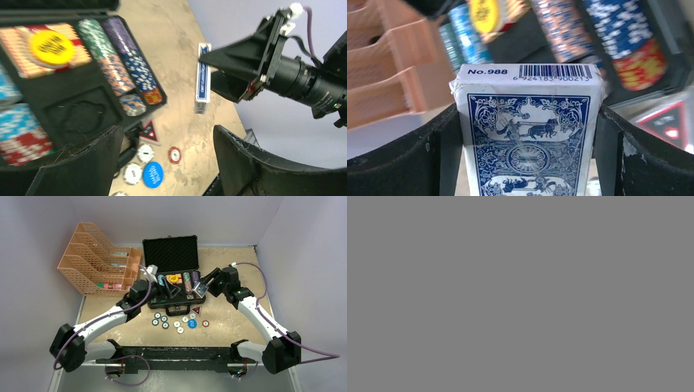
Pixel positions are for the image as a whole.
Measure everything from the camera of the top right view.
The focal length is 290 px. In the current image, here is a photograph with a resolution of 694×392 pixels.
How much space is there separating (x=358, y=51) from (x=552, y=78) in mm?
635

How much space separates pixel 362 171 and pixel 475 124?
7.4cm

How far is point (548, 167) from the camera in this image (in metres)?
0.149

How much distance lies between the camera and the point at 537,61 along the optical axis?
32.2cm

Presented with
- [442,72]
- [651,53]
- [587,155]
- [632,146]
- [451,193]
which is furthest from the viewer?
[442,72]

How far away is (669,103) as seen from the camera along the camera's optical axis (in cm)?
26.4

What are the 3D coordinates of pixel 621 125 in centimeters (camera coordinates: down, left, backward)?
(1.0, -3.8, -10.7)

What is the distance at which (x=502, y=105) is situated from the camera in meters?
0.128

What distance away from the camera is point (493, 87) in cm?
12.3

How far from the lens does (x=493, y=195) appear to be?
6.49 inches

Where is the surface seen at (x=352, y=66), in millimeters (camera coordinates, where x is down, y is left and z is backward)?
(-80, 412, -708)

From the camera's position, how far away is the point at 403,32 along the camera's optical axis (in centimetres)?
53.2

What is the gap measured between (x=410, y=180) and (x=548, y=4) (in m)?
0.210

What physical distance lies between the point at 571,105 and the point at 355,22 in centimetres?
70.2

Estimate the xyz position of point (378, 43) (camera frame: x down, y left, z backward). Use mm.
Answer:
(-117, 306, -620)

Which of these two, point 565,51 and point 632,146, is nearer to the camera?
point 632,146

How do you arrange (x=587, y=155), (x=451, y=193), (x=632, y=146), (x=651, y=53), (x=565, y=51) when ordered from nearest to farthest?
(x=632, y=146)
(x=451, y=193)
(x=587, y=155)
(x=651, y=53)
(x=565, y=51)

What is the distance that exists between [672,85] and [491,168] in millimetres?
148

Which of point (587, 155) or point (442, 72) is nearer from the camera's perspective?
point (587, 155)

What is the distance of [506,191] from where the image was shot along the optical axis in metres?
0.162

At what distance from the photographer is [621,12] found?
208 millimetres

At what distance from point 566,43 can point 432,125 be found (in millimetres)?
170

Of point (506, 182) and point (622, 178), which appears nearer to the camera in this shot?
point (622, 178)
